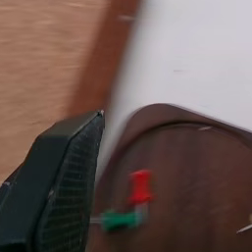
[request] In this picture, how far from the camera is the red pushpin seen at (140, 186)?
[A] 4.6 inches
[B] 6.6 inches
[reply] [B]
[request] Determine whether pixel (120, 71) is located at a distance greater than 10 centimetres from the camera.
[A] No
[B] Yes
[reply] [B]
